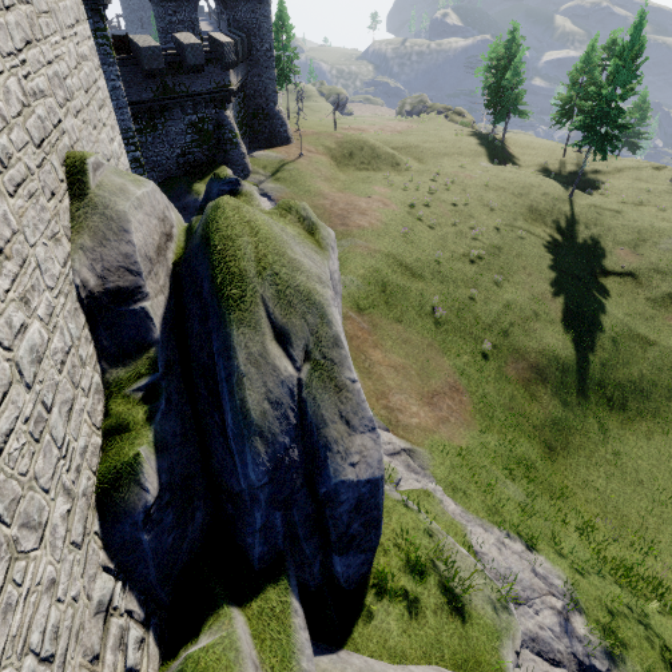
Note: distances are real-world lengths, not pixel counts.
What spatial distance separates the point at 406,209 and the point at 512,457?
70.0 ft

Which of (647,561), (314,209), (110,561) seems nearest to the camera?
(110,561)

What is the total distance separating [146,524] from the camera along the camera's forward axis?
242 inches

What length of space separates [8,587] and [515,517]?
16.2 m

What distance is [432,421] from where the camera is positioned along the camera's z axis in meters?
18.9

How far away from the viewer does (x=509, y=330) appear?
26674 mm

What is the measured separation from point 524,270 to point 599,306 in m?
5.60

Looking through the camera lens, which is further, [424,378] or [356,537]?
[424,378]

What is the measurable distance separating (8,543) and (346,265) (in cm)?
2203

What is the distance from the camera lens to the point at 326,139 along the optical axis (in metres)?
43.7

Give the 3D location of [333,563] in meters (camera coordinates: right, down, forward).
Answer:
(-0.04, 4.30, 8.44)

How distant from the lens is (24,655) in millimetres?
3880

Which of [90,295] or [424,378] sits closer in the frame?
[90,295]

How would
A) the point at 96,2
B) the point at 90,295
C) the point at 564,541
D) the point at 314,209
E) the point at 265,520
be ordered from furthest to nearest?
the point at 314,209 > the point at 96,2 > the point at 564,541 > the point at 265,520 > the point at 90,295

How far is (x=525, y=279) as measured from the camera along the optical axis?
30925 mm

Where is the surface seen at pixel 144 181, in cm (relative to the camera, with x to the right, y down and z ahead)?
(-350, -286, 775)

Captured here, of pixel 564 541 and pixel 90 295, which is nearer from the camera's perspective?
pixel 90 295

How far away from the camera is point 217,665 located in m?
5.63

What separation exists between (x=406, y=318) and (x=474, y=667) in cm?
1716

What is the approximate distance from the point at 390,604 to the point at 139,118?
1264 inches

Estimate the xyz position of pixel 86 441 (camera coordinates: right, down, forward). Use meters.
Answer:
(-3.28, 1.37, 5.79)

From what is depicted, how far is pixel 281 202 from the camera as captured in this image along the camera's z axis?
10.4m

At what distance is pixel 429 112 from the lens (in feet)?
248
